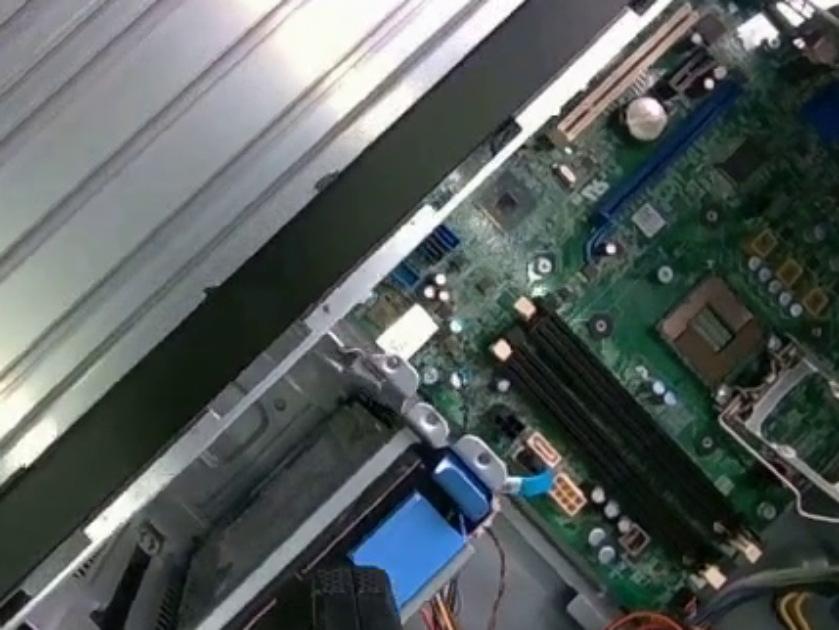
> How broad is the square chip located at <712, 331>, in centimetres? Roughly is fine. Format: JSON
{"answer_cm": 4}
